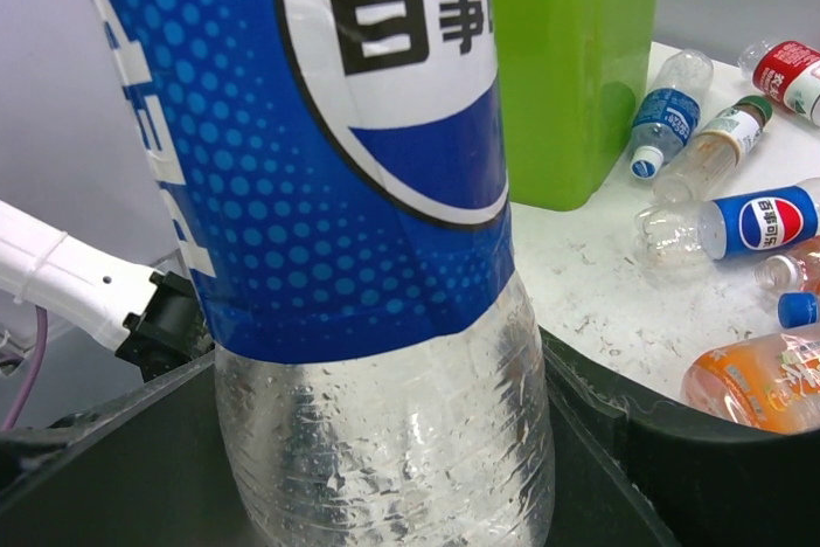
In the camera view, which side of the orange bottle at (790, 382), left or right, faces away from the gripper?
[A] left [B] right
B
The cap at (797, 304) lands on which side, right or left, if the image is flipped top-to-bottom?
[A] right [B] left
A
